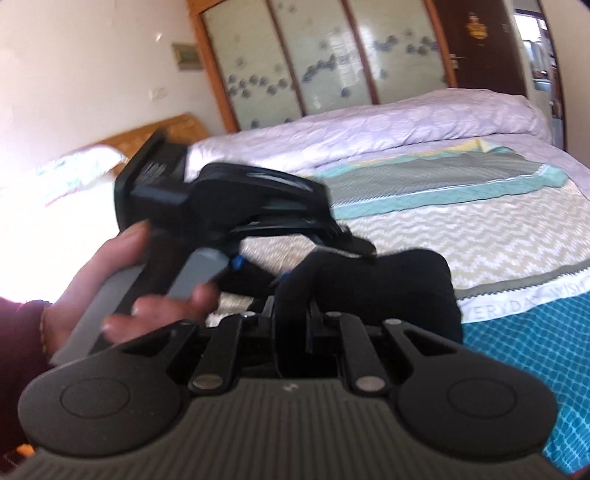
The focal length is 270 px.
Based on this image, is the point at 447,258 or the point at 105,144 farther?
the point at 105,144

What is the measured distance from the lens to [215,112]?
8.255 ft

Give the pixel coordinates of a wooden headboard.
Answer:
(145, 134)

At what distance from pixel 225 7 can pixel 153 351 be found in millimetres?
3167

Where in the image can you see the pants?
[387,288]

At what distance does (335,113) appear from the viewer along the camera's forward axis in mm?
1609

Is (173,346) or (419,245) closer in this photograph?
(173,346)

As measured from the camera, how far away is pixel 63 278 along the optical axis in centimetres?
77.7

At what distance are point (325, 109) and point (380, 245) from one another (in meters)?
2.22

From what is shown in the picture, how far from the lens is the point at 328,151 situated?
1.20 metres

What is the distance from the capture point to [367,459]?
35 mm

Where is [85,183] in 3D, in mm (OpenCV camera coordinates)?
(-845, -232, 891)

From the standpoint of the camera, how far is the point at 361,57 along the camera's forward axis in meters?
1.97

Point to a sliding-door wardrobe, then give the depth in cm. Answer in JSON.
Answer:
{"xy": [332, 55], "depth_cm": 204.7}

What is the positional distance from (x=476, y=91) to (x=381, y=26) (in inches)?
47.27

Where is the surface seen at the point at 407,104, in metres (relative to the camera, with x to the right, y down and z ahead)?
(0.617, -0.712, 1.232)

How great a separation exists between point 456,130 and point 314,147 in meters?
0.66

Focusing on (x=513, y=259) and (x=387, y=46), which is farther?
(x=387, y=46)

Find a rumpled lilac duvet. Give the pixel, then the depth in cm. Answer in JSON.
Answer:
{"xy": [369, 126], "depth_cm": 115.1}

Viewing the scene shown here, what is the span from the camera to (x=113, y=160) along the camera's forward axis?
3.203 feet

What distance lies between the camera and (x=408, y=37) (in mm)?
1697
